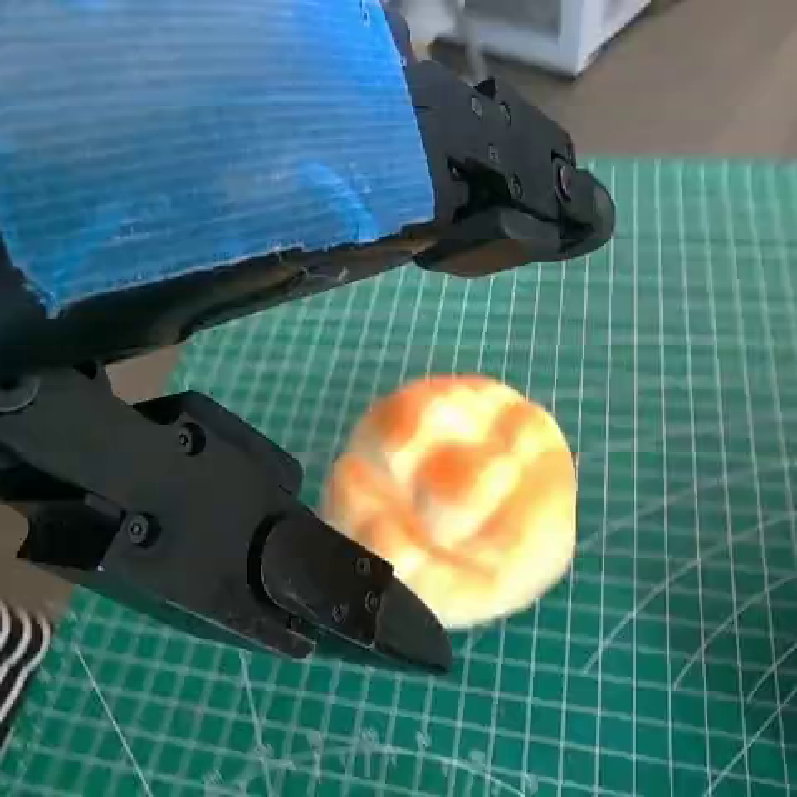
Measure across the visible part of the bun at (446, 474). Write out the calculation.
Actual size ≈ 7.5 cm
Endpoints: (371, 408), (561, 576)
Apparent size = √((561 - 371)² + (576 - 408)²) = 254 px
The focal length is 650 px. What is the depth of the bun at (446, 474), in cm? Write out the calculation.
Distance from the camera = focal length × actual size / apparent size = 650 × 7.5 / 254 = 19.2 cm
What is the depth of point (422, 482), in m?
0.180
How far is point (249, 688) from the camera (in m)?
0.200
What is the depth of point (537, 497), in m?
0.178
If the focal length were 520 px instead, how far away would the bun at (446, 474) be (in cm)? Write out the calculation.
Distance from the camera = focal length × actual size / apparent size = 520 × 7.5 / 254 = 15.4 cm
